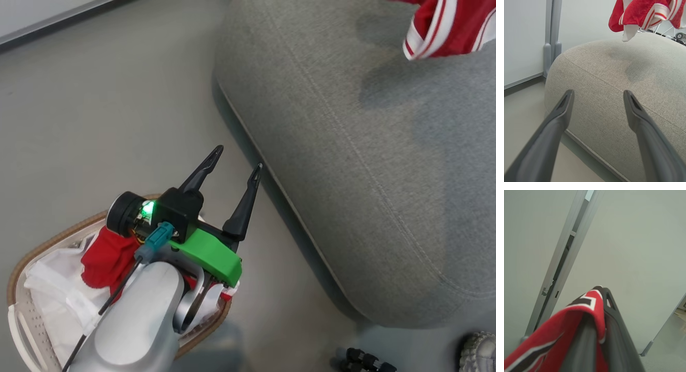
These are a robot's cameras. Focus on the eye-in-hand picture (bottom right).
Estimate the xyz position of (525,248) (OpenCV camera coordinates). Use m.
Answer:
(-0.248, -0.116, 0.442)

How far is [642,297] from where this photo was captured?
80.6 centimetres

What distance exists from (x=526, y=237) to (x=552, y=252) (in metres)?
0.10

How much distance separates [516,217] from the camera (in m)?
0.39

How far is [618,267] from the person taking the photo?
2.071 feet

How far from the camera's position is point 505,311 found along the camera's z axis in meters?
0.51

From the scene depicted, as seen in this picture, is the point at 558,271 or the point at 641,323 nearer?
the point at 558,271

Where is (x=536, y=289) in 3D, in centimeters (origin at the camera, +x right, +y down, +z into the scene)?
(-24.5, 3.8, 52.4)

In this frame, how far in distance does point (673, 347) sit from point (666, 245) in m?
1.64

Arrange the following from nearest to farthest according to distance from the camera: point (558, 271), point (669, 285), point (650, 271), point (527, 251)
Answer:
point (527, 251) < point (558, 271) < point (650, 271) < point (669, 285)

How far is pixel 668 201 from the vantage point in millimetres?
587

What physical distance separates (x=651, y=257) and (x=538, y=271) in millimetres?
588

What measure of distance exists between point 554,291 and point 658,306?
2.528 feet

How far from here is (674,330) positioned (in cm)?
228.8

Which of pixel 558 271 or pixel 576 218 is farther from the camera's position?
pixel 558 271

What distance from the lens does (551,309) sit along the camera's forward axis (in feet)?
1.93

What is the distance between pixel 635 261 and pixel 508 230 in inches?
22.34

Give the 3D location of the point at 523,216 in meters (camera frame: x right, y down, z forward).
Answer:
(-0.234, -0.211, 0.400)

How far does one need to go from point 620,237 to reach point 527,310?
1.745ft

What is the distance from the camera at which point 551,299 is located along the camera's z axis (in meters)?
0.57

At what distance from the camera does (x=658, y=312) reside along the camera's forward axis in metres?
0.96

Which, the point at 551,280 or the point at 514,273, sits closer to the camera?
the point at 514,273

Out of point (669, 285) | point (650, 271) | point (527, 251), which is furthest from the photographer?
point (669, 285)
